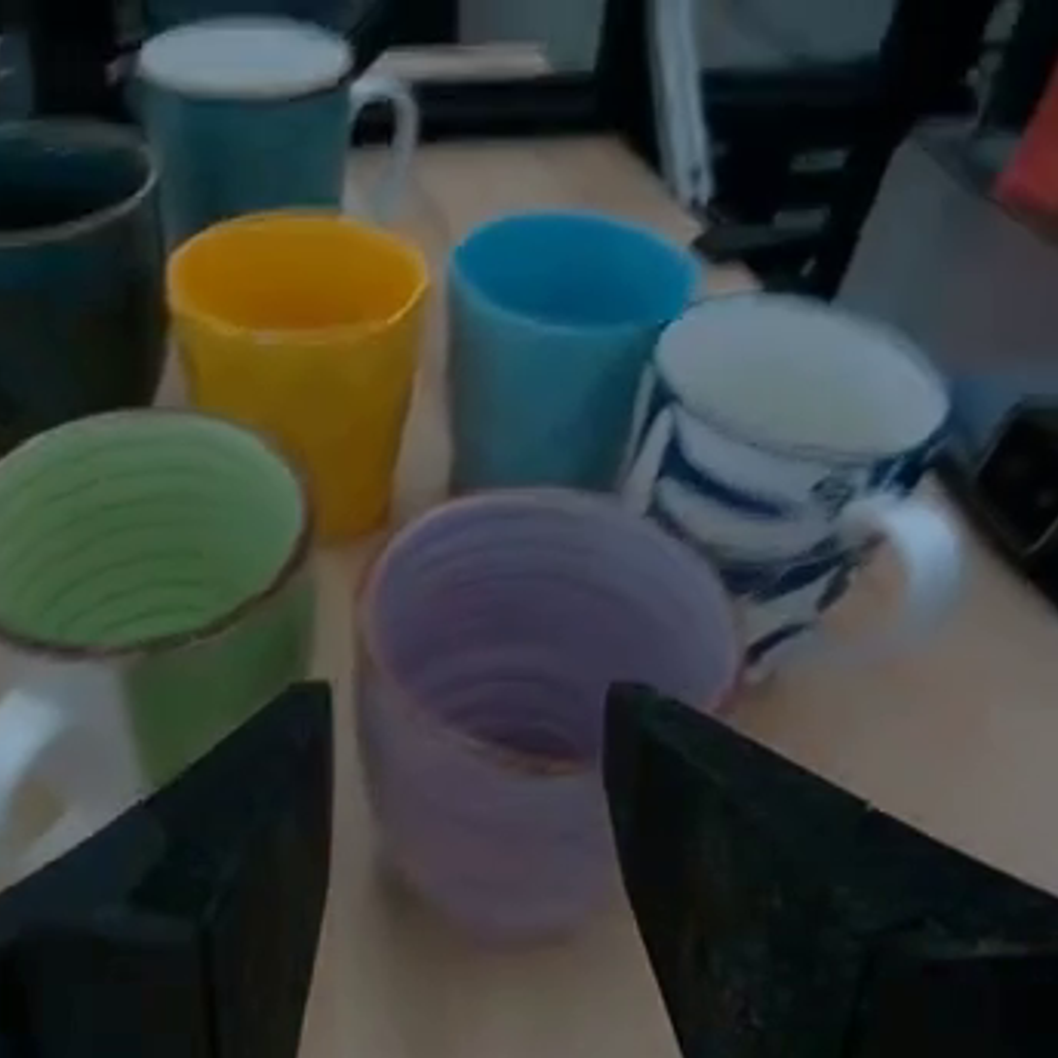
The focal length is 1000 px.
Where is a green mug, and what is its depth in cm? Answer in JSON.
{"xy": [124, 539], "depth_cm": 27.1}
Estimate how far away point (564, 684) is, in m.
0.278
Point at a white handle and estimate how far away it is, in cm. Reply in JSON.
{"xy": [29, 742], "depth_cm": 21.0}
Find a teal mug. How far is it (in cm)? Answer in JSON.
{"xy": [253, 93], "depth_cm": 42.0}
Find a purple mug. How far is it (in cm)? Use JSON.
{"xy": [533, 598], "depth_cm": 26.4}
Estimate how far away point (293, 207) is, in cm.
45.6
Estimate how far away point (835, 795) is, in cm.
7.8
